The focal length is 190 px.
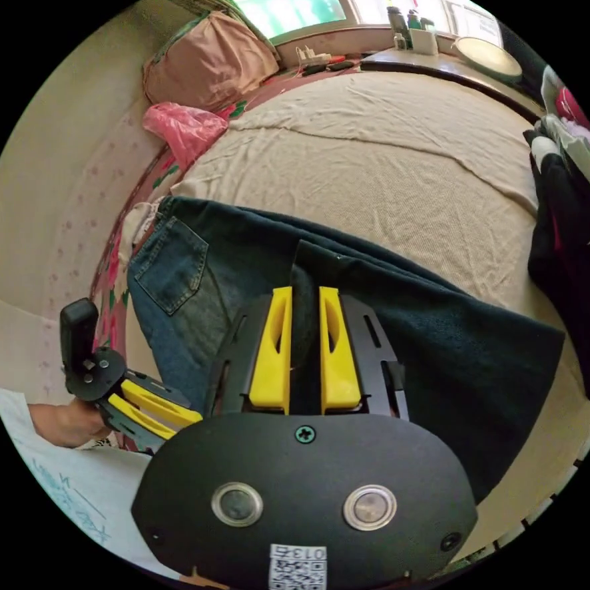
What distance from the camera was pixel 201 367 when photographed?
24.0cm

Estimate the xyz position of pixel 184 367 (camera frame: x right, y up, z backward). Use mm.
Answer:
(-168, -111, -243)

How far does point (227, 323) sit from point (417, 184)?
0.323 meters

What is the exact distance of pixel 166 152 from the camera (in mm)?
1187

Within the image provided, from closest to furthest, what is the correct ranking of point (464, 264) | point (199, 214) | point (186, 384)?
1. point (464, 264)
2. point (186, 384)
3. point (199, 214)

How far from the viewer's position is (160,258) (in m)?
0.327

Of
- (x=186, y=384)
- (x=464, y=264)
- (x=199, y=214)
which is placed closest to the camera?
(x=464, y=264)

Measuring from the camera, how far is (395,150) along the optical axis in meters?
0.219

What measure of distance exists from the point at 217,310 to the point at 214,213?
169 mm

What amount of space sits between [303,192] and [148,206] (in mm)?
655

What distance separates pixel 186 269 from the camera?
0.294 meters

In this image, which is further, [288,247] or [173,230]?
[173,230]

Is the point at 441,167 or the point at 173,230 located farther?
the point at 173,230

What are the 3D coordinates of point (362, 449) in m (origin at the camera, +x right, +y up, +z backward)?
(0.019, -0.044, -0.041)

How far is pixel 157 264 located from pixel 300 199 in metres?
0.312

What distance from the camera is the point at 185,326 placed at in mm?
269

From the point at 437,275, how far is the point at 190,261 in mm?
362

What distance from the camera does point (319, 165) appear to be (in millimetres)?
265

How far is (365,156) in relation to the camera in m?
0.237

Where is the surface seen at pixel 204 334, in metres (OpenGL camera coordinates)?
(-0.132, -0.058, -0.251)

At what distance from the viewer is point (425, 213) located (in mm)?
187

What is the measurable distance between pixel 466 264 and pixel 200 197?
1.687ft
